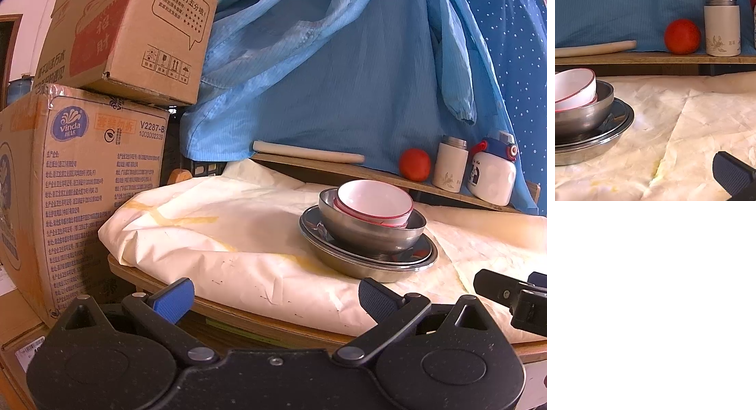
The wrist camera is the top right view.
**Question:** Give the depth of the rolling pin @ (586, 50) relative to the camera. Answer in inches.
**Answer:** Roughly 20.8 inches

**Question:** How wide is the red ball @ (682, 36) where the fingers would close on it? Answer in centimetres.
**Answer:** Roughly 7.1 centimetres

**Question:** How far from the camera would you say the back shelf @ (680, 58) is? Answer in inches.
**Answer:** Roughly 17.5 inches

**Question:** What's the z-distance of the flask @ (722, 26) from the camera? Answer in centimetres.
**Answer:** Roughly 39.8 centimetres

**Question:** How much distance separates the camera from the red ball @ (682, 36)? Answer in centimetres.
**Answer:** Roughly 44.0 centimetres

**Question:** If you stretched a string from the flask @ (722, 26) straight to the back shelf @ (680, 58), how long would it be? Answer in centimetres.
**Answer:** Roughly 9.7 centimetres

